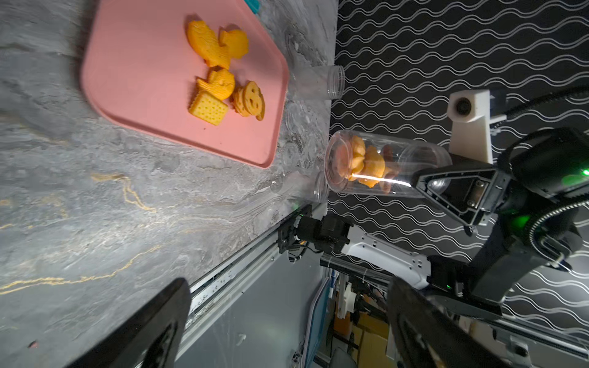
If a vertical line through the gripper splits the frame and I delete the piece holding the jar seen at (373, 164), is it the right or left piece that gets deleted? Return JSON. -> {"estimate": "right"}
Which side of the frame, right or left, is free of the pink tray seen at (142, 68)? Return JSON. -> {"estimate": "right"}
